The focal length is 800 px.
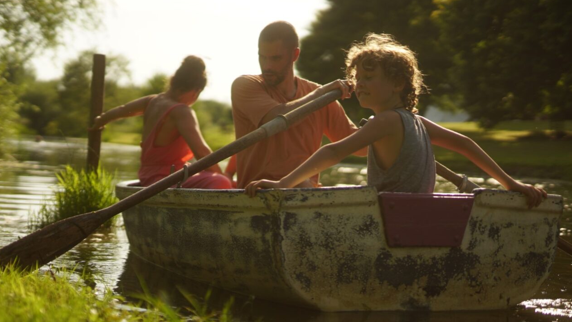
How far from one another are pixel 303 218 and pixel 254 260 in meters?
0.50

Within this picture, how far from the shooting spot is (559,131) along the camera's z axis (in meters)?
29.5

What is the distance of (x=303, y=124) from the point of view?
5.47 meters

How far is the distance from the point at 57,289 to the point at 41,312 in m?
1.08

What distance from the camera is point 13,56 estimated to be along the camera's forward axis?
1923 centimetres

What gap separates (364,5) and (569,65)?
43.9 ft

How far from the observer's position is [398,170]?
456 centimetres

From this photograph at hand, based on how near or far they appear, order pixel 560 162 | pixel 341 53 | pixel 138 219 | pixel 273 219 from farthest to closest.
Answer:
pixel 341 53, pixel 560 162, pixel 138 219, pixel 273 219

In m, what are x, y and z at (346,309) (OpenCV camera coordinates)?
(0.34, 0.83, 4.47)

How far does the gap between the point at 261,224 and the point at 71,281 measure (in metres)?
1.46

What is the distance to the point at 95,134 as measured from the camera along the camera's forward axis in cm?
811

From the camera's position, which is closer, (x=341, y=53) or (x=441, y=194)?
(x=441, y=194)

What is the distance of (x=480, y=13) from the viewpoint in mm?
27268

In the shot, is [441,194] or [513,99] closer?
[441,194]

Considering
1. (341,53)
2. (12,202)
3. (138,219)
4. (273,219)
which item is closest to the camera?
(273,219)

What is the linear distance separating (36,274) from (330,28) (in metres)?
33.4

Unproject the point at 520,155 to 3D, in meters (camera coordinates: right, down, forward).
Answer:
(7.08, -0.16, 24.47)

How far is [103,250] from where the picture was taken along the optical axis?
6.89m

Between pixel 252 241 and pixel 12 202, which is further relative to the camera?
pixel 12 202

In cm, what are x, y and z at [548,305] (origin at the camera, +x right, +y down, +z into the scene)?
(162, 89, 502)

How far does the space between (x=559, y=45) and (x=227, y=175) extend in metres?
19.9

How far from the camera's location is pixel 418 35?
35258 millimetres

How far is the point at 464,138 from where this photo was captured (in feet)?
15.4
